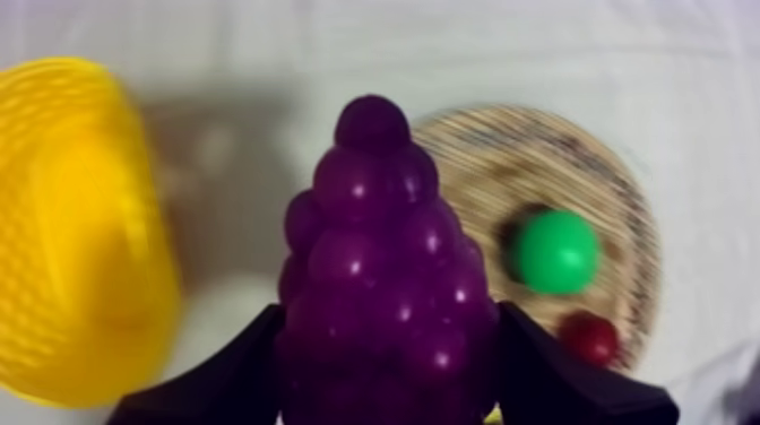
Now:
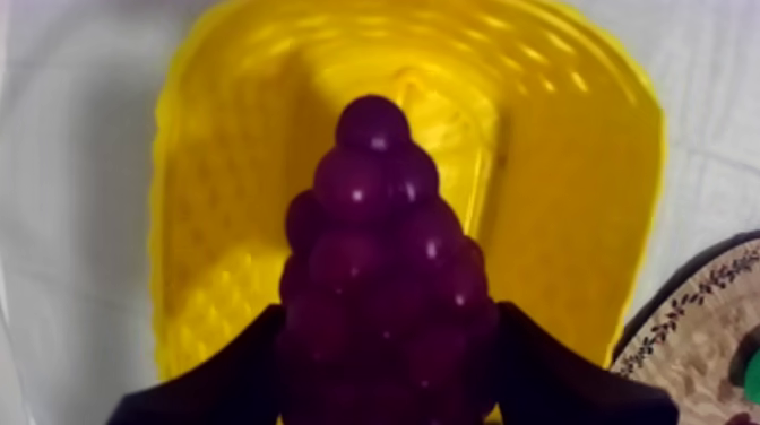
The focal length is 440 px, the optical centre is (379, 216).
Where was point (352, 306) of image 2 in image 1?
moved
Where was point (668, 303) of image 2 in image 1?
hidden
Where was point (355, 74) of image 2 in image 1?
[57, 143]
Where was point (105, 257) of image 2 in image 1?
out of view
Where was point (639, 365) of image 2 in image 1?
hidden
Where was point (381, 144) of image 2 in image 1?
moved
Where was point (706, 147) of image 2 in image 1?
[323, 72]
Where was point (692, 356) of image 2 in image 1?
hidden
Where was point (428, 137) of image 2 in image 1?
[101, 164]
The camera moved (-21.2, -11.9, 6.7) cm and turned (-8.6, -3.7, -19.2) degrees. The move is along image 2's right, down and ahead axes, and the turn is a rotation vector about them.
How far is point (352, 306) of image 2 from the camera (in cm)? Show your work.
Same point in image 1: it moved, so can't triangulate
Depth by eye ≈ 10.3 cm
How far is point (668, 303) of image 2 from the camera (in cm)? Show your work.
Same point in image 1: hidden, so can't triangulate
Depth by eye ≈ 26.6 cm
